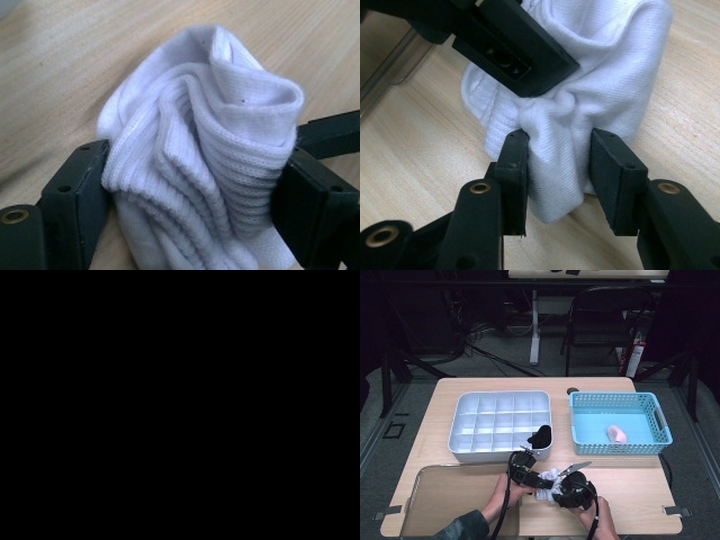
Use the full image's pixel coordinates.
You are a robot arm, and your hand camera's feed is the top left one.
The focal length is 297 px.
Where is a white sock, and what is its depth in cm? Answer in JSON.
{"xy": [205, 177], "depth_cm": 8.6}
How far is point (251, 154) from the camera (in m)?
0.081
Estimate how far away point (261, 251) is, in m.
0.102
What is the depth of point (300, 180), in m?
0.078
